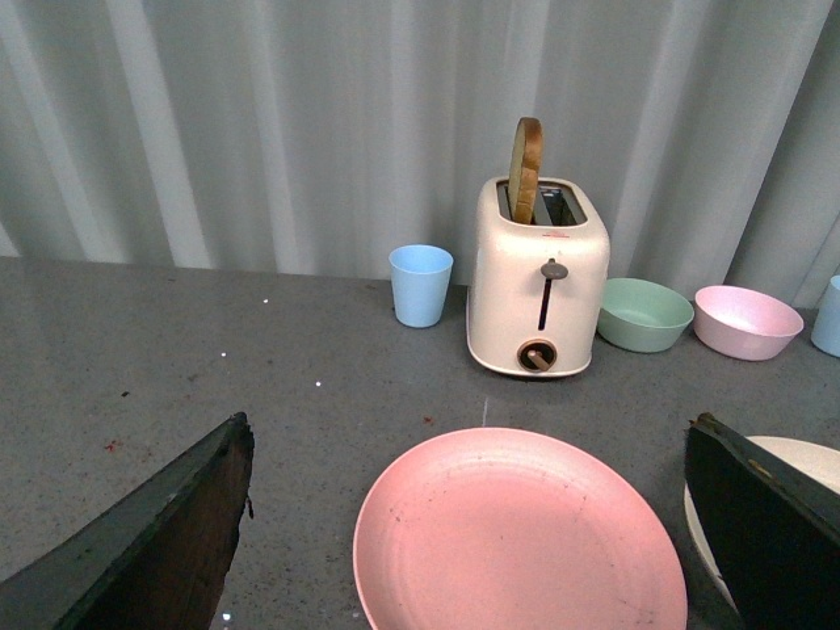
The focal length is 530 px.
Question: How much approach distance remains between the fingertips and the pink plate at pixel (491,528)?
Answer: 19.6 centimeters

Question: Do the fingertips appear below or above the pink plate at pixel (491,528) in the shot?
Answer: above

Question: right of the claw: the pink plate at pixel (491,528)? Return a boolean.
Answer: true

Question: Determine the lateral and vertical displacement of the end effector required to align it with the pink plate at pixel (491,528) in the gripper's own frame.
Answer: right: 4.8 centimeters, down: 27.5 centimeters

